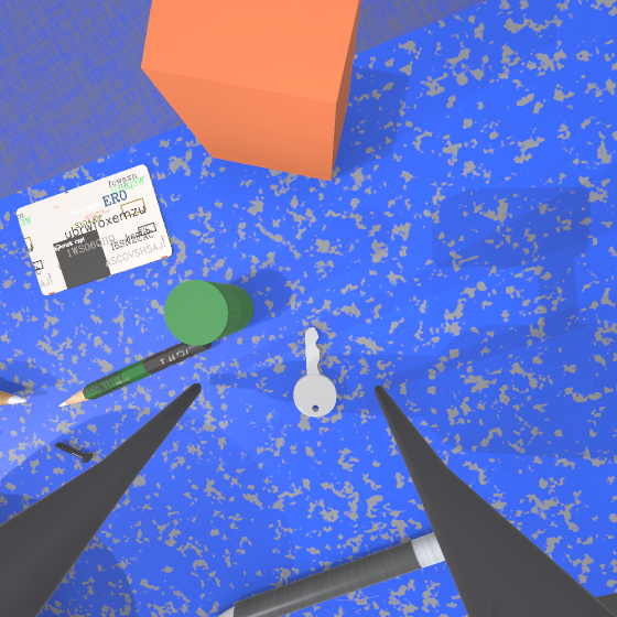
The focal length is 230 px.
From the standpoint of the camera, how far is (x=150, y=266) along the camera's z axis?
0.13m

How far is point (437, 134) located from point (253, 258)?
11.8 cm

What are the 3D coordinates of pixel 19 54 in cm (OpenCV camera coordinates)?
(-16.8, -14.8, 13.3)

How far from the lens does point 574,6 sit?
114 mm

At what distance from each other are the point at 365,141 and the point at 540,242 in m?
0.11

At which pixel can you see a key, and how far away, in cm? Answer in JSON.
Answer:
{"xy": [314, 382], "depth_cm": 12.8}

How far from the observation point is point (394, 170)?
0.403ft

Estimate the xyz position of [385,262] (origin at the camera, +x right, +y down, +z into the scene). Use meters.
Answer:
(0.042, -0.025, 0.126)

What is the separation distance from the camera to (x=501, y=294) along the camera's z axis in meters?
0.12

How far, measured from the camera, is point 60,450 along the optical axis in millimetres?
144

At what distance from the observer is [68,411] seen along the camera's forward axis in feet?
0.47

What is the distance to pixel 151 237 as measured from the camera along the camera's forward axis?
0.434 feet

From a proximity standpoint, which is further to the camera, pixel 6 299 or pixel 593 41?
pixel 6 299

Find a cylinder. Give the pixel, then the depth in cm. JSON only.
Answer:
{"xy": [206, 311], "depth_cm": 9.6}

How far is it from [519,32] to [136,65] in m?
0.20

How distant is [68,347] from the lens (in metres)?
0.14

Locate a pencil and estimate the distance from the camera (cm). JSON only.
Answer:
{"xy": [137, 371], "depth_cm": 12.8}

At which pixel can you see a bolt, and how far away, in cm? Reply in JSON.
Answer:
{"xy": [75, 452], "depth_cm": 13.9}

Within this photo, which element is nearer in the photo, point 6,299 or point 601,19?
point 601,19

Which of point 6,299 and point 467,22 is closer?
point 467,22

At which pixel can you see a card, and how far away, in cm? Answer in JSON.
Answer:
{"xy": [95, 230], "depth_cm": 13.4}

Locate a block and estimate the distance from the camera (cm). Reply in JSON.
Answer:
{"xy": [257, 76], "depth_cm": 7.6}

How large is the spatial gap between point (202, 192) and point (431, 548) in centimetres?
23.2
